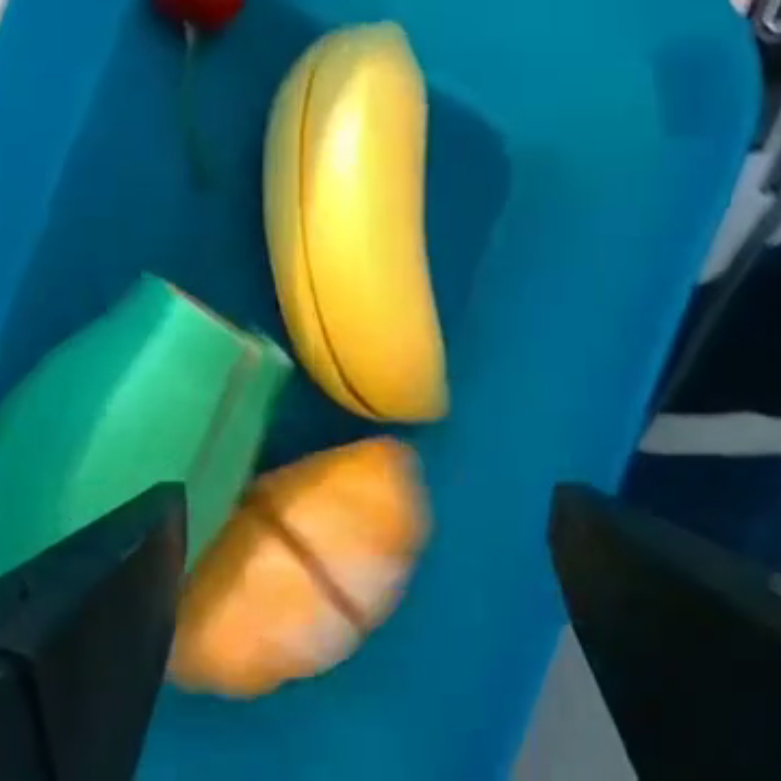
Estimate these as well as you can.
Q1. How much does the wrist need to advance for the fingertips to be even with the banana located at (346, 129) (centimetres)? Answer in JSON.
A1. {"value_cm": 5.9}

